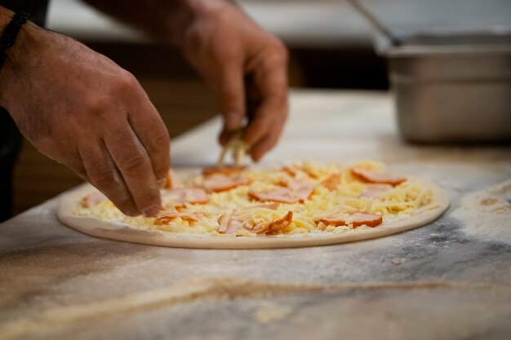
Question: The pizza dough near (233,242) or the surface at (198,195): which one is nearer the camera?
Answer: the pizza dough near (233,242)

Question: The ham slice near (259,229) or the surface at (446,121): which one is nearer the camera?
Answer: the ham slice near (259,229)

Question: What is the distance between the camera and the uncooked pizza near (267,207) in millimeters?
Answer: 914mm

Question: What distance is the surface at (375,222) from the camera at in millimeters?
Answer: 875mm

Question: How far into the scene is the surface at (72,63), counting from the camera in millimeters?
Answer: 809mm

